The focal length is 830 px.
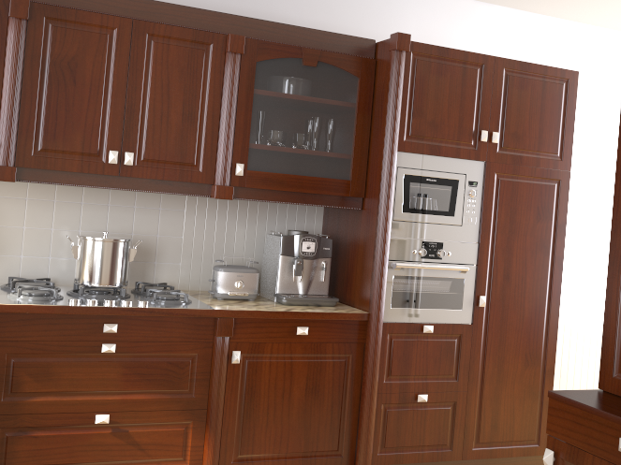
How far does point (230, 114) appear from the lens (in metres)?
3.44

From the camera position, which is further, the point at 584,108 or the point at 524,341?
the point at 584,108

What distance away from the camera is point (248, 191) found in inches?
139

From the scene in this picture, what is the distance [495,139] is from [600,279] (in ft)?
5.07

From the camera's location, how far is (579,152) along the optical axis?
15.6 feet

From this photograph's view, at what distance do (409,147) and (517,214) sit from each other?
666mm

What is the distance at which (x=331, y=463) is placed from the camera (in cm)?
362

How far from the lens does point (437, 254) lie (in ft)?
12.4

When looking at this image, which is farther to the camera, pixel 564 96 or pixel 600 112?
pixel 600 112

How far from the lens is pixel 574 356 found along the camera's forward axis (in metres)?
4.84

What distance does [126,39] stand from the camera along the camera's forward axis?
129 inches

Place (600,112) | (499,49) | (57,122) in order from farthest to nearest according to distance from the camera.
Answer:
(600,112) > (499,49) > (57,122)

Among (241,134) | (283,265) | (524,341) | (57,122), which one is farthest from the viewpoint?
(524,341)

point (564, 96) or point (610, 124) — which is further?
point (610, 124)

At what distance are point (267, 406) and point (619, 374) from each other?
160 centimetres

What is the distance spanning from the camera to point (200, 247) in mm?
3929

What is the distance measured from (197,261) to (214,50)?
40.7 inches

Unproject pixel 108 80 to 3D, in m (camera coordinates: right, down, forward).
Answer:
(-0.80, -0.60, 3.27)

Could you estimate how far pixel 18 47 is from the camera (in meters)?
3.10

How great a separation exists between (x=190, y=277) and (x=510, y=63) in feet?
5.96

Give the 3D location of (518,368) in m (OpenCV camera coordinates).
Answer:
(1.00, 0.65, 3.98)

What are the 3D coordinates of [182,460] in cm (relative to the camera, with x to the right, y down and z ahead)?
(-51, 91, 337)

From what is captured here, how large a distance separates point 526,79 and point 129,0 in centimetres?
187
